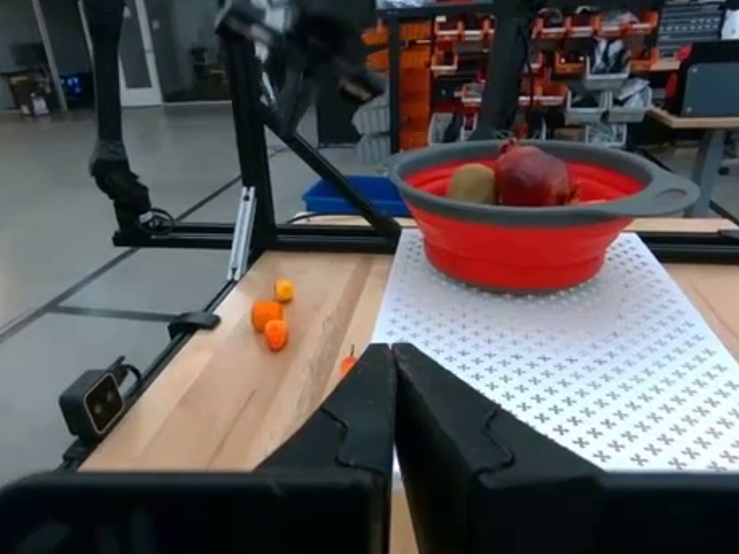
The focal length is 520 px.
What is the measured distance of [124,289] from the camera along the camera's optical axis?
2750mm

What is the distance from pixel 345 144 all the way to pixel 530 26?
4.57 m

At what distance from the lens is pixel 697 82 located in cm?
219.4

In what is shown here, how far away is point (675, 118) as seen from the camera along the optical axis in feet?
7.45

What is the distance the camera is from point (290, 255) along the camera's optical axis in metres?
0.83

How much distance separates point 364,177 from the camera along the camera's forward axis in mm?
2862

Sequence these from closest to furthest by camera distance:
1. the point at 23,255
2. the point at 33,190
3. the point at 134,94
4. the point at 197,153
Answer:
the point at 23,255
the point at 33,190
the point at 197,153
the point at 134,94

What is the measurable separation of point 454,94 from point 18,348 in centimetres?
243.9

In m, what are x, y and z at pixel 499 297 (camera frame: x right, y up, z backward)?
(0.095, -0.015, -0.386)

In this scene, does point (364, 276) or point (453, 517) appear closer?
point (453, 517)

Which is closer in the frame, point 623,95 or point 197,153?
point 623,95

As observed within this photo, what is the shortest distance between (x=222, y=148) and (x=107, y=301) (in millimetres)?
3073

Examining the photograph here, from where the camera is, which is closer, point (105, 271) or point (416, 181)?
point (416, 181)

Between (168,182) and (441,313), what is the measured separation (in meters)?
4.53

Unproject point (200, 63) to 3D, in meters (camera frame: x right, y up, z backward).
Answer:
(-2.156, 2.715, -6.477)

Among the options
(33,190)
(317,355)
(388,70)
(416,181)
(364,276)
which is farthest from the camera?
(33,190)

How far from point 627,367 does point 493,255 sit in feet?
0.35

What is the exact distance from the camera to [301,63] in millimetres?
494

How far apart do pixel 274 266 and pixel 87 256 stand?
2895 mm

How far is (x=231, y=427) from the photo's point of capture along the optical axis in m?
0.47

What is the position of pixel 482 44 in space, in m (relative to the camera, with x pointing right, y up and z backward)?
(0.546, 1.134, -2.561)

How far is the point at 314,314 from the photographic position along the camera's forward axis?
25.84 inches

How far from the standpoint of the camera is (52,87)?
21.251 feet
